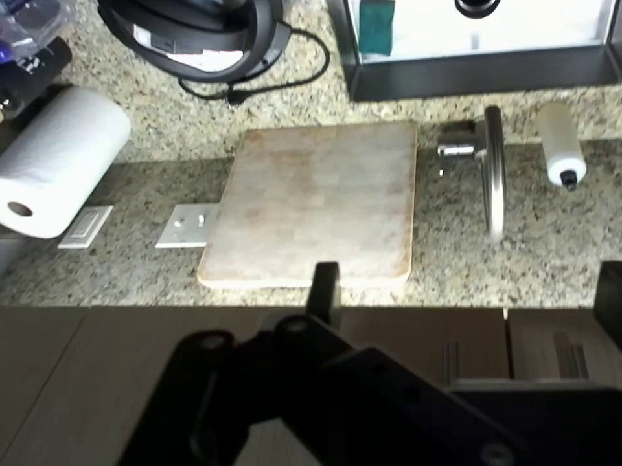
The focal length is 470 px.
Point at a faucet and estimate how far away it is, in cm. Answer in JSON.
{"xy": [492, 174], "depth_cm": 65.1}
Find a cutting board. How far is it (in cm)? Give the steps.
Location: (321, 206)
Edge pixels: (219, 204), (413, 206)
Size in pixels = √((413 − 219)² + (206 − 204)²) = 194 px
Physical size ≈ 38.3 cm
Depth = focal length × physical size / size in pixels = 470 × 38.3 / 194 = 92.8 cm
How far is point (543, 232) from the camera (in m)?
0.847
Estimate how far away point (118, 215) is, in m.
1.039
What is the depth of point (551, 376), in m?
0.371
